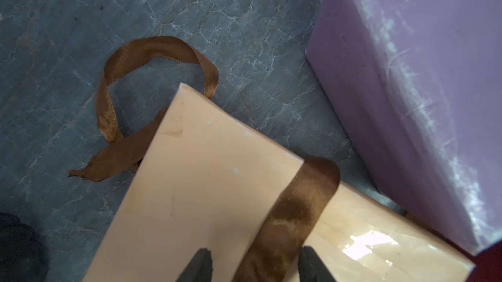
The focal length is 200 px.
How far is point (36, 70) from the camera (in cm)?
16.8
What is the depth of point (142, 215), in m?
0.102
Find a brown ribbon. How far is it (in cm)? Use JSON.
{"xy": [303, 199], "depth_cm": 9.5}
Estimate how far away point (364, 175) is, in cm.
16.2
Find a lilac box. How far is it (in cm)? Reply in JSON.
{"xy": [420, 50], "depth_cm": 8.2}
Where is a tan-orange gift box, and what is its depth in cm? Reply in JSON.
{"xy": [214, 174], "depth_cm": 10.2}
